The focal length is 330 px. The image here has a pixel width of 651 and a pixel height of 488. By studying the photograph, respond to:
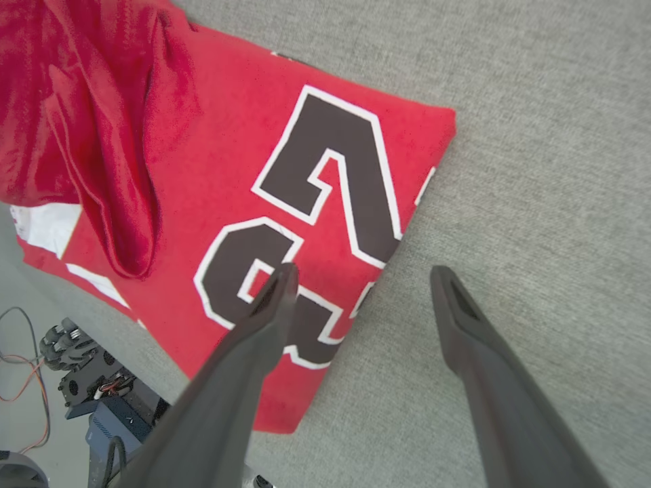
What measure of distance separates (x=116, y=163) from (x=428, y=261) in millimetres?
138

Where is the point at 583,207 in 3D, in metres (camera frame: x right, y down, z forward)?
(0.089, -0.013, 0.108)

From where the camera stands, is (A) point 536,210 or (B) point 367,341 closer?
(A) point 536,210

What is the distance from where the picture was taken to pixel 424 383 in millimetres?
135

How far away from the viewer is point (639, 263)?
0.10 metres

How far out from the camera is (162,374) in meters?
0.20

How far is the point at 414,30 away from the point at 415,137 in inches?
1.96

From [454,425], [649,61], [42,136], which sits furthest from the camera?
[42,136]

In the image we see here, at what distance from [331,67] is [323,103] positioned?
0.03m

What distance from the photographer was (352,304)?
0.12 meters

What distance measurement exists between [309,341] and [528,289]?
0.08 metres

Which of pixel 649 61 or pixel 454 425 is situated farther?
pixel 454 425

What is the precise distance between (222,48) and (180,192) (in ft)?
0.21

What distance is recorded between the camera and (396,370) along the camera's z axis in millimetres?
140

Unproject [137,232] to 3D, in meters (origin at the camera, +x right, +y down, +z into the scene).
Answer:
(-0.082, -0.005, 0.152)

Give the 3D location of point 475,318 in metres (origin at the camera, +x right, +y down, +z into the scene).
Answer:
(0.039, 0.020, 0.084)

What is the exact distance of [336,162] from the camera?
0.402ft

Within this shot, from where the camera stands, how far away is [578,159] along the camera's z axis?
0.11 meters

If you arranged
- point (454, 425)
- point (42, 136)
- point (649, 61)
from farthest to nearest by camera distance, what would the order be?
1. point (42, 136)
2. point (454, 425)
3. point (649, 61)

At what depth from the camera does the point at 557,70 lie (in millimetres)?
109

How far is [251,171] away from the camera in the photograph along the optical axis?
0.443 ft

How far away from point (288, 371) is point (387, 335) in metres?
0.04

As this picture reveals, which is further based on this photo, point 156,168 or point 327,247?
point 156,168
